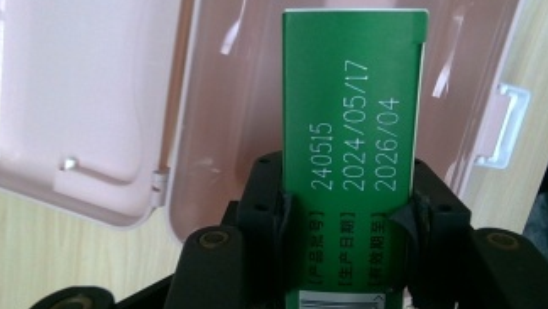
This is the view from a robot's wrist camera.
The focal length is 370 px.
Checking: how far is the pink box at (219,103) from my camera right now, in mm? 274
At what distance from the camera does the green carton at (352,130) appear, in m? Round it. 0.08
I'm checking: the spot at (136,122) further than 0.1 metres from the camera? Yes.
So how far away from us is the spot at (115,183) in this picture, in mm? 246
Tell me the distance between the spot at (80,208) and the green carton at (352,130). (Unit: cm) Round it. 22
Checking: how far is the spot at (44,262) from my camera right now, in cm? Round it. 39
